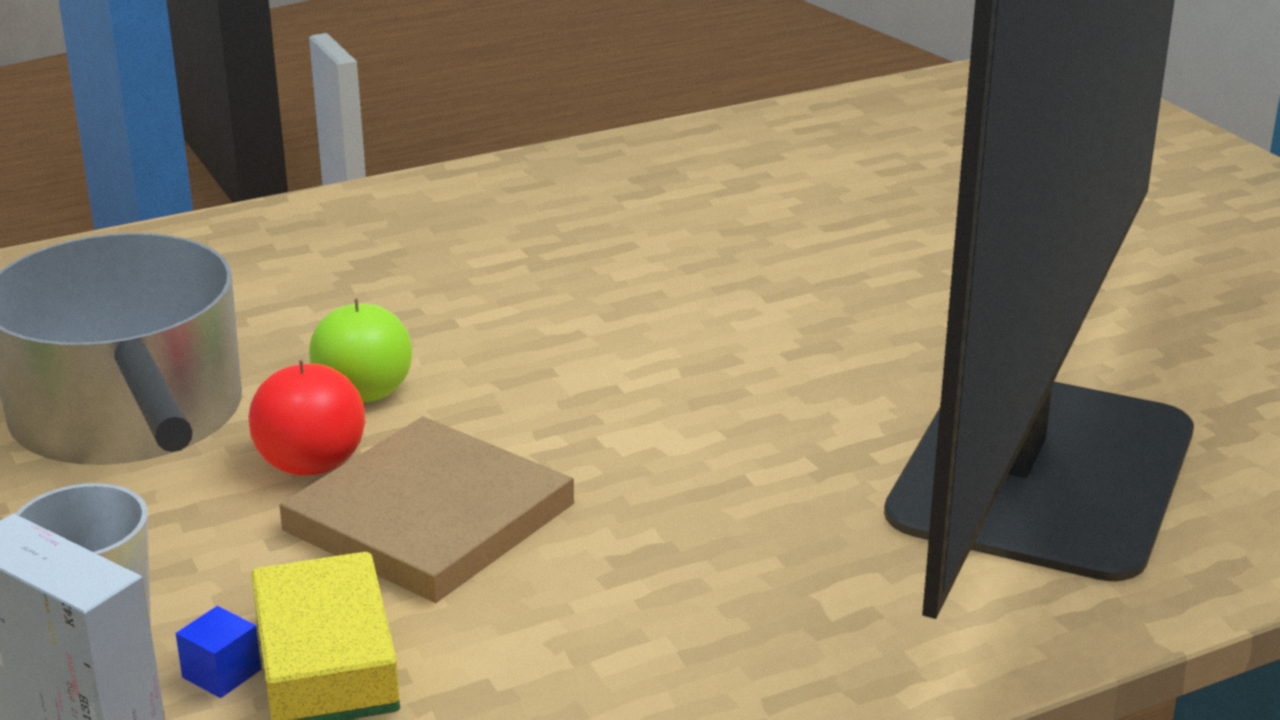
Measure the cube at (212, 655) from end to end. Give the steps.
True span ≈ 5.2 cm
Endpoints: (182, 676), (256, 626)
Apparent span = √((256 - 182)² + (676 - 626)²) = 89 px
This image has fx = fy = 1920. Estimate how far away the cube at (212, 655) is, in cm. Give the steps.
Depth = focal length × true span / apparent span = 1920 × 5.2 / 89 = 112.2 cm
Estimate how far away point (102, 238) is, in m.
1.406
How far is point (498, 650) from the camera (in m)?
1.133
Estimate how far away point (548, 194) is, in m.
1.697
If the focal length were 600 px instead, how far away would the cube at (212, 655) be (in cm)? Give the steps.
Depth = focal length × true span / apparent span = 600 × 5.2 / 89 = 35.1 cm
